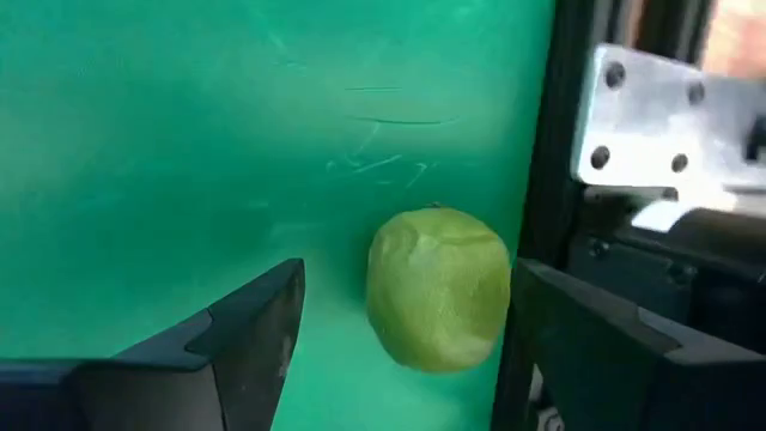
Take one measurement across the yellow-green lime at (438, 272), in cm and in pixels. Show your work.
True size ~ 5.1 cm
Endpoints: (433, 372), (442, 207)
Size in the image = sqrt((442 - 433)**2 + (372 - 207)**2) = 165 px
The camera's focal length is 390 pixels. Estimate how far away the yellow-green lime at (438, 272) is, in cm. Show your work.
Distance = focal length * true size / size in the image = 390 * 5.1 / 165 = 12.1 cm
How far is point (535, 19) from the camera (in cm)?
17.2
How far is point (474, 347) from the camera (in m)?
0.115
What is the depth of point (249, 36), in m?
0.126
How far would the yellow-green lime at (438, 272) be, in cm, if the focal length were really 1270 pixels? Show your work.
Distance = focal length * true size / size in the image = 1270 * 5.1 / 165 = 39.3 cm
